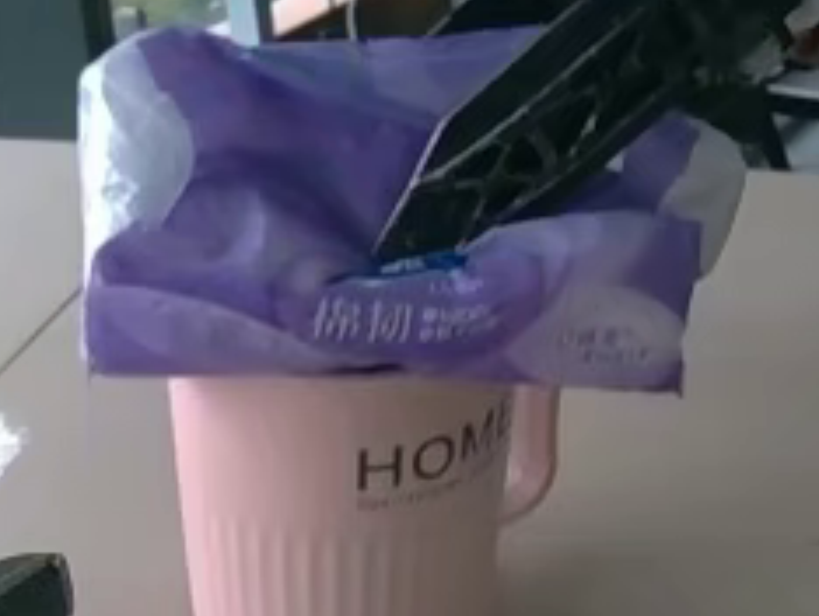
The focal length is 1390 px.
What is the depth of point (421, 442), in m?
0.285
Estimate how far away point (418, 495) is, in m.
0.294
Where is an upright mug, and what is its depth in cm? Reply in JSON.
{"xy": [355, 540], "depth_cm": 29.6}
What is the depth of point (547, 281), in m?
0.252
